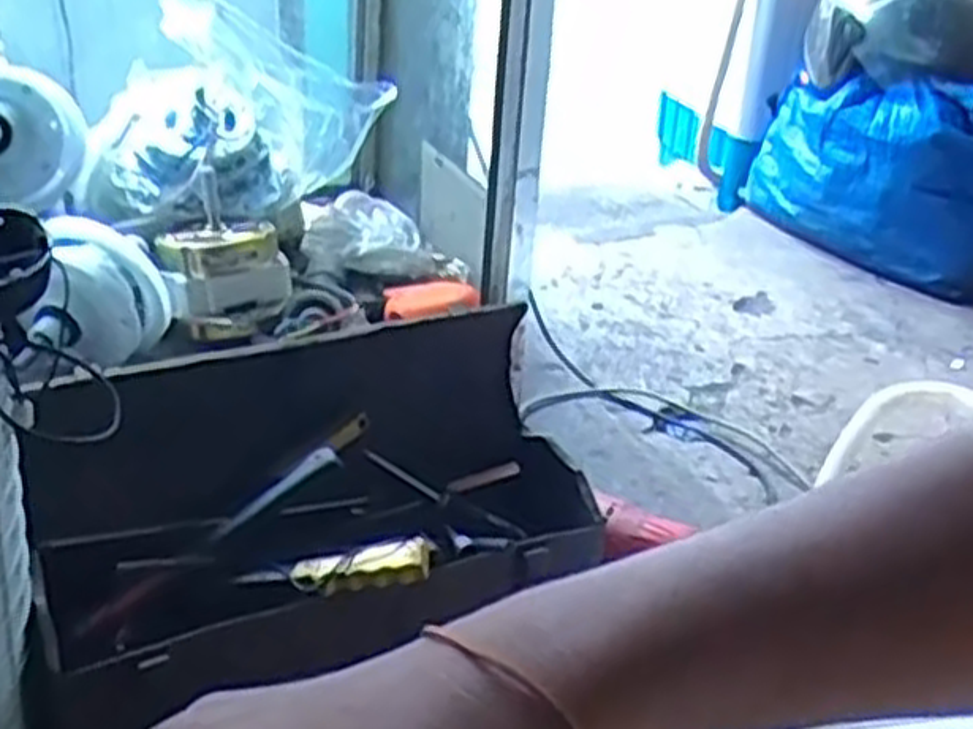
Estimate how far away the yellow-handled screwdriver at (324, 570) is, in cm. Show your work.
Edges: (235, 583), (436, 548)
Physical span parallel to the image plane ~ 15.9 cm
Span in the image = sqrt((436 - 235)**2 + (583 - 548)**2) = 204 px
Focal length ~ 1120 px
Depth = focal length * physical span / span in the image = 1120 * 15.9 / 204 = 87.3 cm
